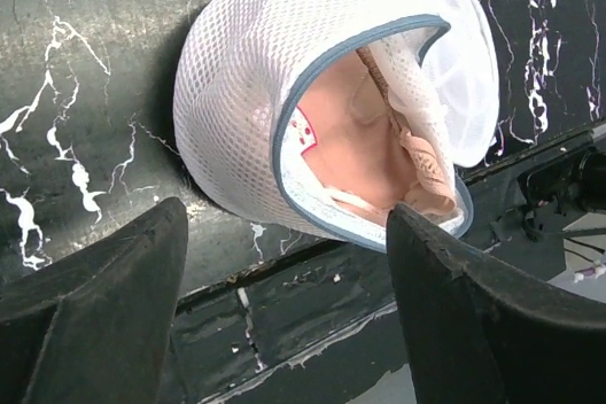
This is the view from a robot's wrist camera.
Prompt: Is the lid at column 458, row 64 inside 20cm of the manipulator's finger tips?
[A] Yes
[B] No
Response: [B] No

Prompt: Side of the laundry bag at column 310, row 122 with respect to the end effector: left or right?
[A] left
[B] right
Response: [B] right

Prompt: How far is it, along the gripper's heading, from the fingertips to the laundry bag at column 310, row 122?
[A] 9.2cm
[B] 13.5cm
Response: [B] 13.5cm

